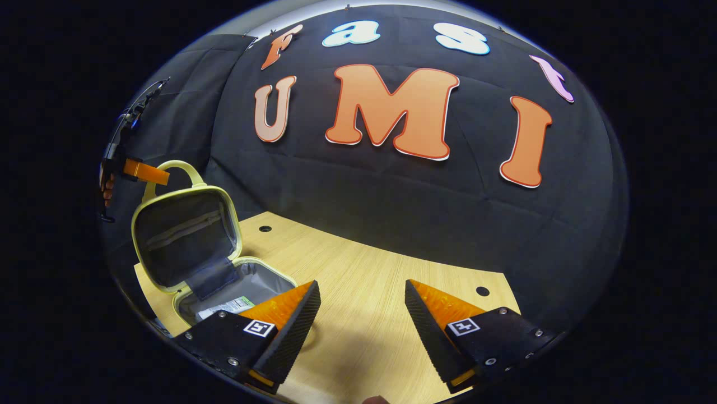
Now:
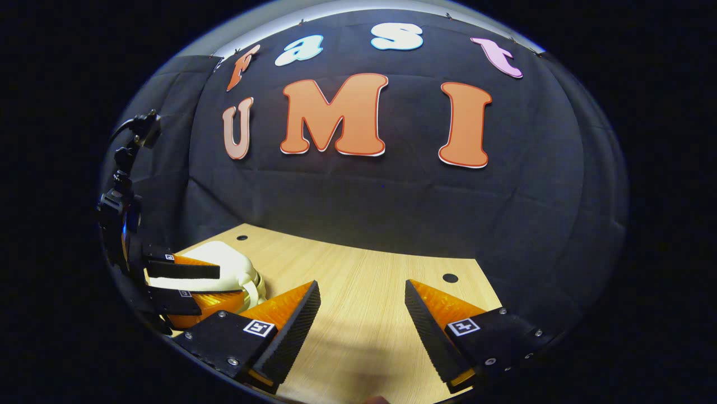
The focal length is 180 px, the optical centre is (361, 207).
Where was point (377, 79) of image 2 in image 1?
[447, 77]
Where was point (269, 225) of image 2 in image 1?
[296, 217]
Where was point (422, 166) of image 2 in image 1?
[481, 178]
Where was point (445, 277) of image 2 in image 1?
[478, 290]
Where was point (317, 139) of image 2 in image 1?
[373, 132]
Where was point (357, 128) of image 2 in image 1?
[422, 127]
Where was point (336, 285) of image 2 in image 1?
[376, 291]
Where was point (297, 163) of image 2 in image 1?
[343, 155]
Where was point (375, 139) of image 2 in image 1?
[440, 143]
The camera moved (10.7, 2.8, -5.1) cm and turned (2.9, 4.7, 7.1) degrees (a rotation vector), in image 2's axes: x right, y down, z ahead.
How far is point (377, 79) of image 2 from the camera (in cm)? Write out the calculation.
In image 1: (447, 77)
Lens distortion: too large to triangulate
Estimated depth ≈ 41.8 cm
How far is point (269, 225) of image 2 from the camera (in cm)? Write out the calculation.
In image 1: (296, 217)
Lens distortion: too large to triangulate
Estimated depth ≈ 74.3 cm
